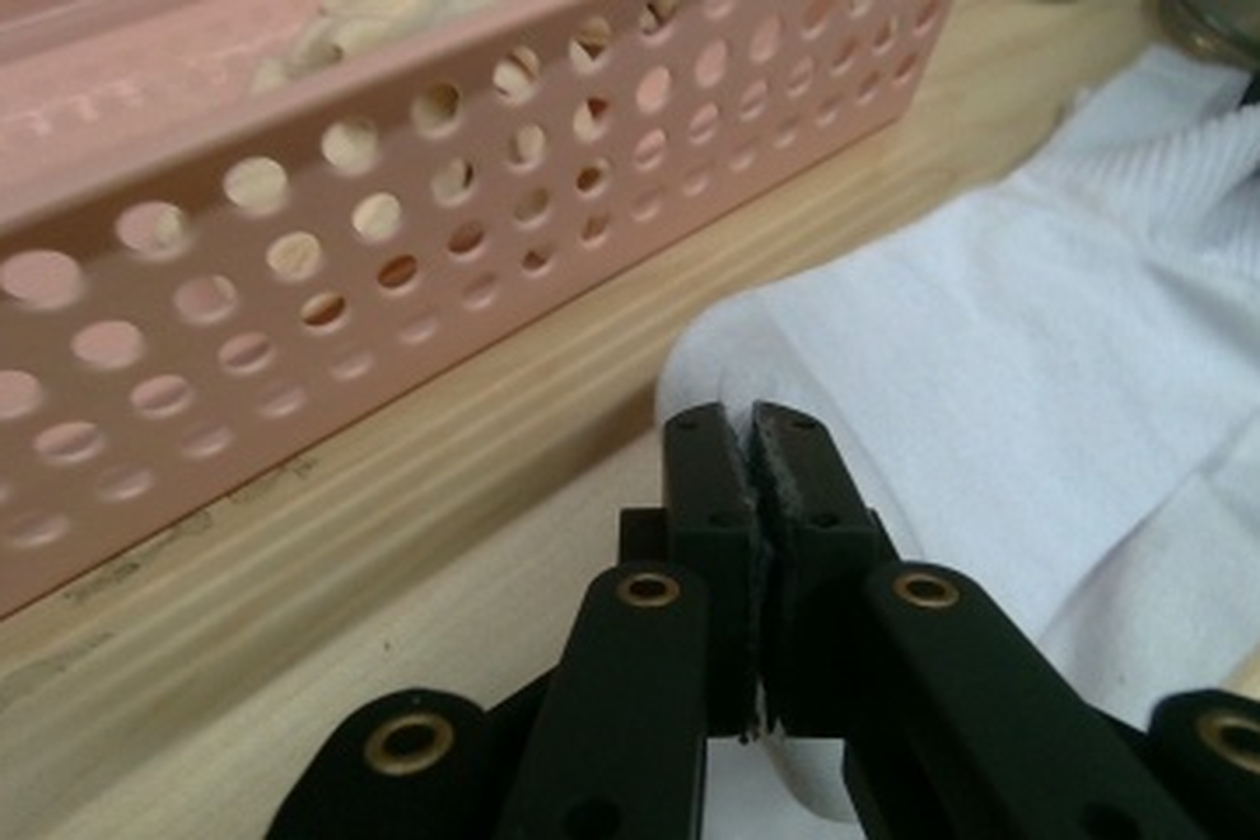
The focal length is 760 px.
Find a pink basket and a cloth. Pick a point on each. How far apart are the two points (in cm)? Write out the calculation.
Pink basket: pixel (183, 316), depth ≈ 12.0 cm
Cloth: pixel (1051, 358), depth ≈ 18.2 cm
Gap across the image ≈ 16.8 cm
Depth gap = 18.2 − 12.0 = 6.2 cm
Total distance = √(gap across the image² + depth gap²) = √(16.8² + 6.2²) = 17.9 cm
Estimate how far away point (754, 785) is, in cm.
13.9
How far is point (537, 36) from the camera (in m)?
0.12
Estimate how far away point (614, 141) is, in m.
0.15
